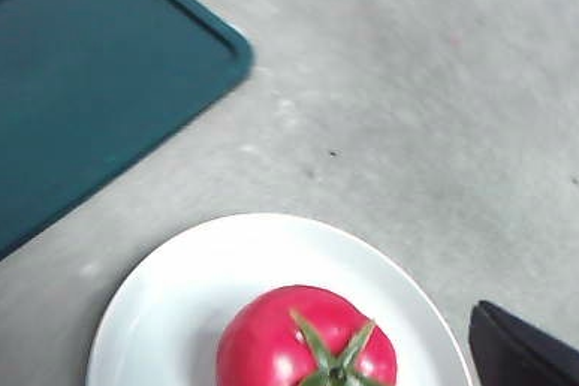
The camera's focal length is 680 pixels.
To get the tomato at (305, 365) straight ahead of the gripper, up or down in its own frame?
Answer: down
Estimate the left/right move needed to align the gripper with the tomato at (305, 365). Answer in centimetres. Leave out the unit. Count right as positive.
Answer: 3.4
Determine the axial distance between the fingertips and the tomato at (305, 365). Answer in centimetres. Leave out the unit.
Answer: 13.2
